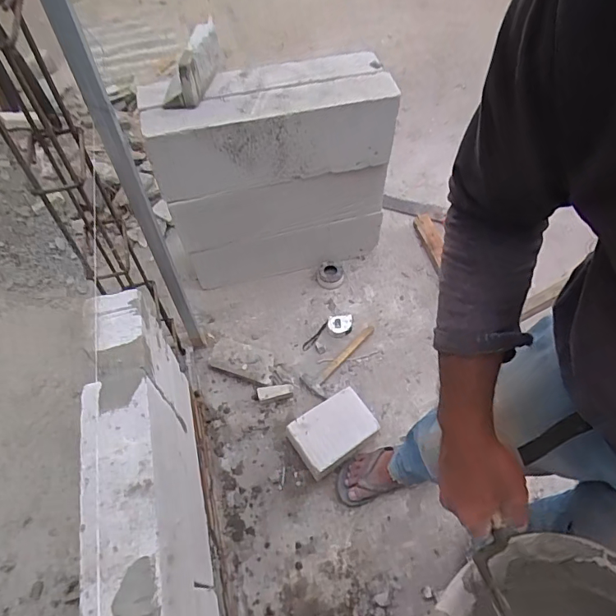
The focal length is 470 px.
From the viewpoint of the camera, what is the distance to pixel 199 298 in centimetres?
150.6

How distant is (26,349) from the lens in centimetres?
145.2

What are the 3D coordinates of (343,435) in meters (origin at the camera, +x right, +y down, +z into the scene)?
(0.088, 0.316, 1.157)

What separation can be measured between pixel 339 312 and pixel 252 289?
30.0cm

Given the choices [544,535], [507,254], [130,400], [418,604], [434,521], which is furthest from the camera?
[434,521]

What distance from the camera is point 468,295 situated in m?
0.43

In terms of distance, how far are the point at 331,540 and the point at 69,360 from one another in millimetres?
906

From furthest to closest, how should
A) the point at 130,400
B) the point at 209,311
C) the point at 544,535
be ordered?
the point at 209,311 → the point at 130,400 → the point at 544,535

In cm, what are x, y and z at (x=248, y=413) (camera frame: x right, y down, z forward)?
(-16.6, 29.4, 130.4)

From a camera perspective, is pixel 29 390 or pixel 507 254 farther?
pixel 29 390

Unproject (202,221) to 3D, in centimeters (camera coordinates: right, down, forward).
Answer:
(-29.3, -24.1, 130.0)

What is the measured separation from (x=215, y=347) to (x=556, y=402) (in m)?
0.99

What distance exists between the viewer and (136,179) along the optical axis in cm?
94.5

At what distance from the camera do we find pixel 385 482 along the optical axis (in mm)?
1153

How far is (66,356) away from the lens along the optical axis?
4.595ft

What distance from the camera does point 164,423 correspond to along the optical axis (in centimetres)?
82.9

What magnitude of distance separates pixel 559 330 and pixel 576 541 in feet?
0.84

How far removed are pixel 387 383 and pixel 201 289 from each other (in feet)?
2.17

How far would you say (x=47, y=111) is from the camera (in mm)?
727

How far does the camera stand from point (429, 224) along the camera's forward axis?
1.62 m

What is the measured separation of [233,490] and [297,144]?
0.88m

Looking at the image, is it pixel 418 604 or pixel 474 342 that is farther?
pixel 418 604

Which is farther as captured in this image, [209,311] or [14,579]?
[209,311]
